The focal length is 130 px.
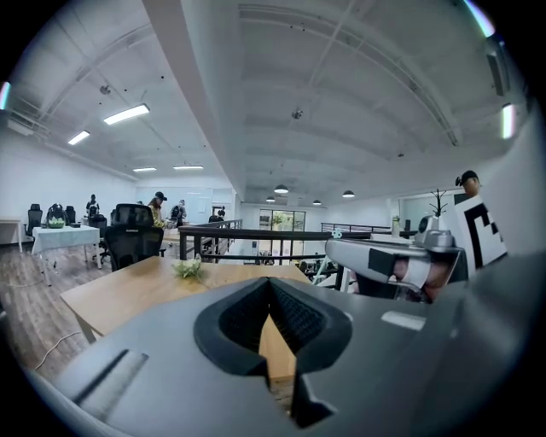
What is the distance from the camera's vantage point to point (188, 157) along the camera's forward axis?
15.418 feet

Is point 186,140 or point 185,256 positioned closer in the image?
point 185,256

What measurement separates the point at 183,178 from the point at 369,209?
28.455 feet

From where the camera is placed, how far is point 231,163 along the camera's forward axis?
2.535 metres

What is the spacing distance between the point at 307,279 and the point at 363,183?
7042 mm

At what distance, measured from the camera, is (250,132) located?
3468mm

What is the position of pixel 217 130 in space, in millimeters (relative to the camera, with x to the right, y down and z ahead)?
(-646, -1052, 1339)

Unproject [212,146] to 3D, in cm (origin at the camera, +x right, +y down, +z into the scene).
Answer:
(-88.4, -104.8, 170.0)

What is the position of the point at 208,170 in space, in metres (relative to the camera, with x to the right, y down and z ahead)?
(-2.755, -2.026, 5.202)

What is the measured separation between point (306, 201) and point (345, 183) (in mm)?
2369

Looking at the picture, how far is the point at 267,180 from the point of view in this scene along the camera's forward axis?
20.883 ft

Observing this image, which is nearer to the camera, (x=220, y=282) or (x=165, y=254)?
(x=220, y=282)

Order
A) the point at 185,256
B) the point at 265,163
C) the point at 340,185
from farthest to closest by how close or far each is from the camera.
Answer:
the point at 340,185
the point at 265,163
the point at 185,256

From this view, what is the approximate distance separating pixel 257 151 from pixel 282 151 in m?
0.940

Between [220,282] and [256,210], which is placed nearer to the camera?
[220,282]

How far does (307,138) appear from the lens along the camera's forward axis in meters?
3.580

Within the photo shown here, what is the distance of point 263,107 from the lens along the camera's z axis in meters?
2.512

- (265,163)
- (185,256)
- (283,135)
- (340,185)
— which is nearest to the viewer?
(185,256)

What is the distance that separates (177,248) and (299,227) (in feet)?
17.950

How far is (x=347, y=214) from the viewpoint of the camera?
609.9cm

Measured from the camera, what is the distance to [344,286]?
1050 millimetres

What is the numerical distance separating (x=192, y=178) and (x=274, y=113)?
432.9cm

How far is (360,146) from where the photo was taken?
136.54 inches
